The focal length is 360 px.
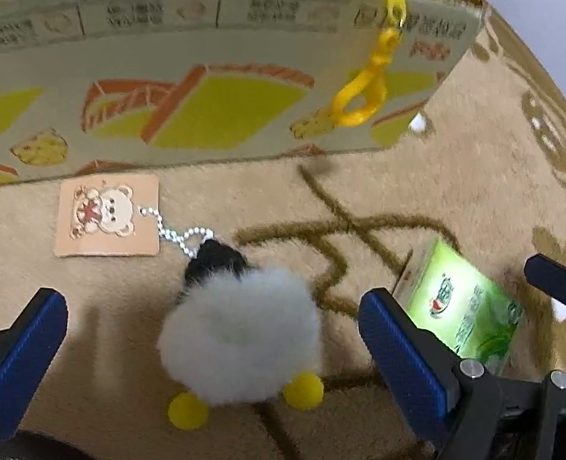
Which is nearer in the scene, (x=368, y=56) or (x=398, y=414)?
(x=368, y=56)

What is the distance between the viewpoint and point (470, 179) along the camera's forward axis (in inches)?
8.84

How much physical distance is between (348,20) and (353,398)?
0.159 metres

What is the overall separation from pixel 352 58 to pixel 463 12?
0.168 ft

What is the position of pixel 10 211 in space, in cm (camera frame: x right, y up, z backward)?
(-13.2, 0.6, -14.2)

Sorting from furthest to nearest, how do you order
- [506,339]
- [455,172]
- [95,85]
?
[455,172]
[506,339]
[95,85]

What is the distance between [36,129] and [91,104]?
0.093 ft

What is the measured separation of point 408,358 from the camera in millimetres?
86

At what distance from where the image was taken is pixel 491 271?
20.5 centimetres

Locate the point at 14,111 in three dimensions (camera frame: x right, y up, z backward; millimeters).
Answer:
(-97, 42, -102)

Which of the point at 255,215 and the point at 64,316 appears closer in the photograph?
the point at 64,316

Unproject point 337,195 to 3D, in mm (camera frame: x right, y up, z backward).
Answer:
(30, 18, -193)

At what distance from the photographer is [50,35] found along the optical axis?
0.078 metres

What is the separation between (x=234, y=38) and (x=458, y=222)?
174 millimetres

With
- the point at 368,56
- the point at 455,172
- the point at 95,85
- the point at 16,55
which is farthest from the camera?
the point at 455,172

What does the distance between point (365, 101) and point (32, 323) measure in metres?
0.145

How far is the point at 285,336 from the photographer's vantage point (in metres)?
0.123

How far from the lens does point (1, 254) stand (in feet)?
0.440

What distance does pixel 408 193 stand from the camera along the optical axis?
20.6cm

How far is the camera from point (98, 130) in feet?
0.426

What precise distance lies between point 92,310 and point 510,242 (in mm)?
254

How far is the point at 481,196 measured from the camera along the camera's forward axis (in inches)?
8.78
